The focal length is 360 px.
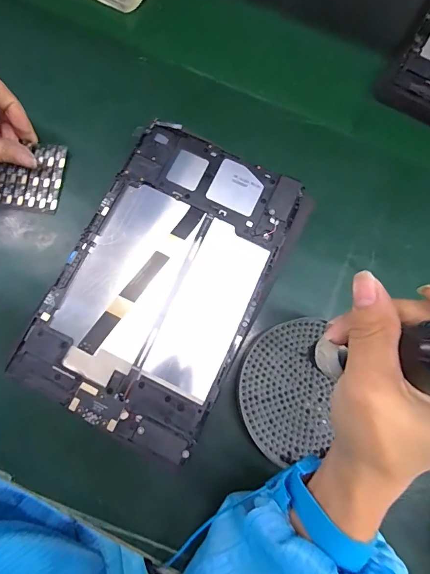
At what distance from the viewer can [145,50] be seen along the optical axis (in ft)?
1.116

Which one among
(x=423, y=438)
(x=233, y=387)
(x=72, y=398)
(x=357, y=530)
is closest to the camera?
(x=423, y=438)

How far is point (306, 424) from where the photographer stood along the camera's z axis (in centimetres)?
30.1

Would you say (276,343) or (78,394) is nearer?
(78,394)

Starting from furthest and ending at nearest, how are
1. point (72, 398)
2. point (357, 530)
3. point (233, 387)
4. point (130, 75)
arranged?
point (130, 75)
point (233, 387)
point (72, 398)
point (357, 530)

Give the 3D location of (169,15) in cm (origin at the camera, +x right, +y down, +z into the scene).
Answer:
(-5.2, -29.8, 35.9)

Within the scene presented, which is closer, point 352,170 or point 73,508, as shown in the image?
point 73,508

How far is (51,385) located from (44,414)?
44 millimetres

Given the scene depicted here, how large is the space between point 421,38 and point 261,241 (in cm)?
27.8

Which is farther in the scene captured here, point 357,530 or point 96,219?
point 96,219

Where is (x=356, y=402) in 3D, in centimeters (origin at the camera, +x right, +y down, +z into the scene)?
(6.5, 5.1, 18.1)

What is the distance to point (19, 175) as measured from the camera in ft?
0.998

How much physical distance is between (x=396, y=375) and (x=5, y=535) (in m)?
0.277

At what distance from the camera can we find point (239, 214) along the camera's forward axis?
29.9cm

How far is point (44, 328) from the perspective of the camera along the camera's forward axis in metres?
0.272

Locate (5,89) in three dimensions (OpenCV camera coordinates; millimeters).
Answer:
(-166, -157, 258)

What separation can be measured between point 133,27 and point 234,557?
47.2cm

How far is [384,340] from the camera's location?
178mm

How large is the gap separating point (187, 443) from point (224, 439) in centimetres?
3.7

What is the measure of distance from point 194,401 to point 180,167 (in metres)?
0.188

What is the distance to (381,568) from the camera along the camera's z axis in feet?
0.720

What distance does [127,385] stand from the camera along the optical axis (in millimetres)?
274

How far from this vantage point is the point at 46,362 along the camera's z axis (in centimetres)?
27.0
